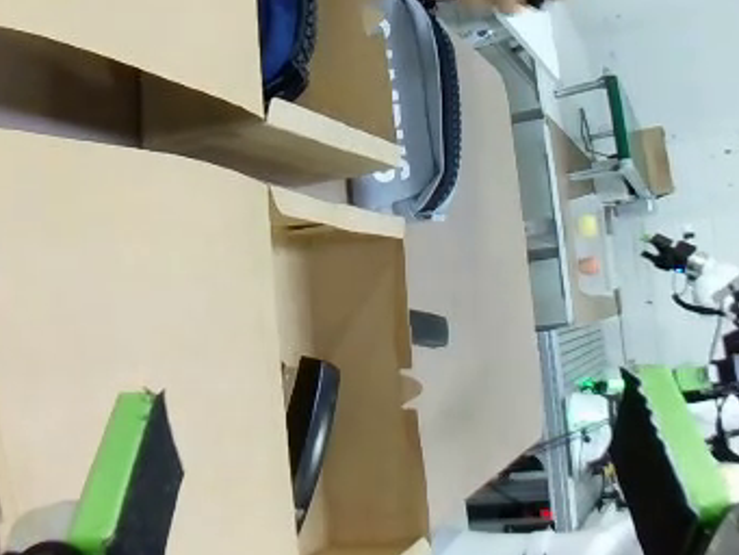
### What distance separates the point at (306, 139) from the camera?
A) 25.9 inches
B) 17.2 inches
B)

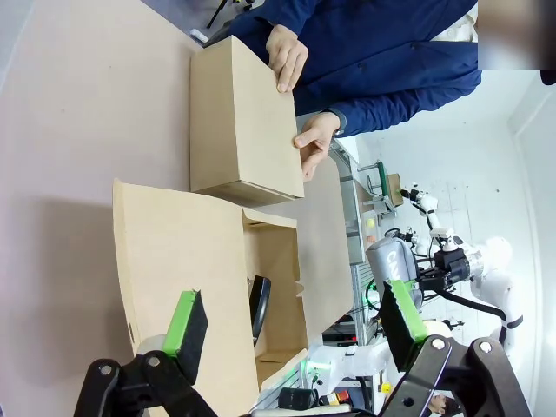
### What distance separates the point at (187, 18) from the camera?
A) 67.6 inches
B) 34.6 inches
A)

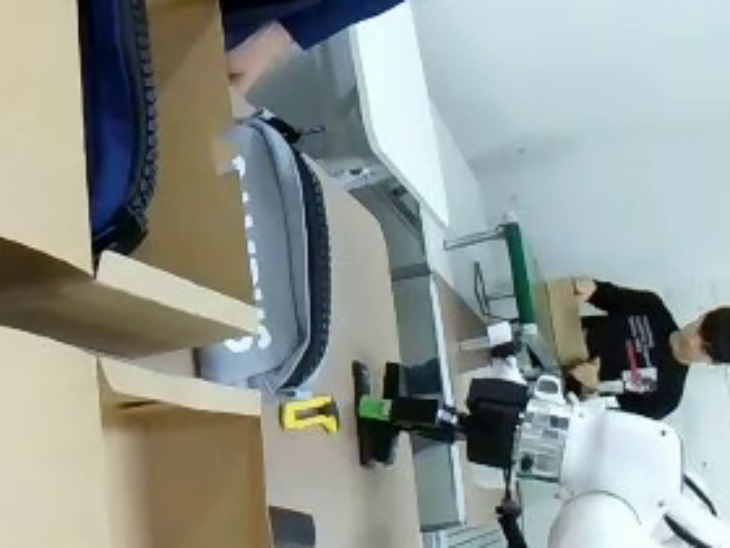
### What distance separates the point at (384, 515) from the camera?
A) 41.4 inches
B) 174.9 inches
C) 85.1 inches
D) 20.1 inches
A)

